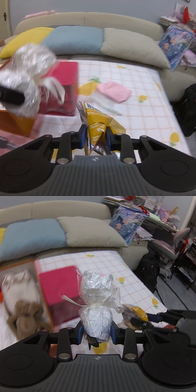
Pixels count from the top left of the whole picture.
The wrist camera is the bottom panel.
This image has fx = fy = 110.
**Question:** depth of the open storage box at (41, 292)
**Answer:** 25 cm

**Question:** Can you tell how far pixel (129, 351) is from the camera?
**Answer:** 6 cm

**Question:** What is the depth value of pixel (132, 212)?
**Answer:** 74 cm

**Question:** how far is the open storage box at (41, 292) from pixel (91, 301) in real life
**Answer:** 17 cm

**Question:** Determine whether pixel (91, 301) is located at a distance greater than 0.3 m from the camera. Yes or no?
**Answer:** no

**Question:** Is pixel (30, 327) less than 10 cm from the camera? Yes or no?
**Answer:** no

